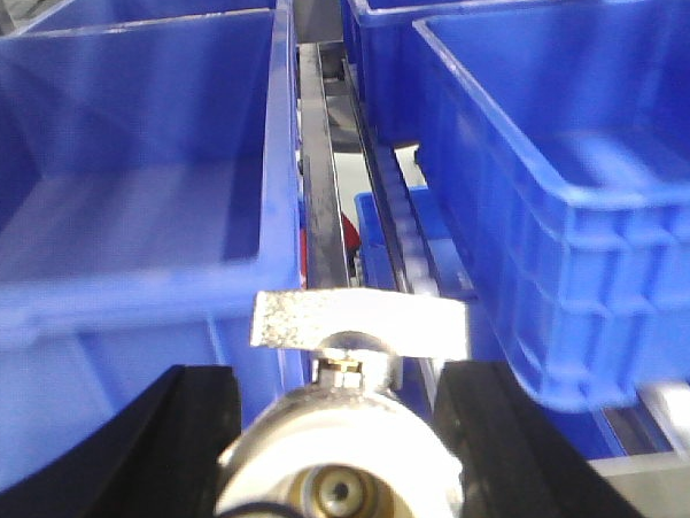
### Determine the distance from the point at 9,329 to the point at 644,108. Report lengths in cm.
71.2cm

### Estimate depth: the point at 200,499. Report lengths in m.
0.088m

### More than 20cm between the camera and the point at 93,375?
yes

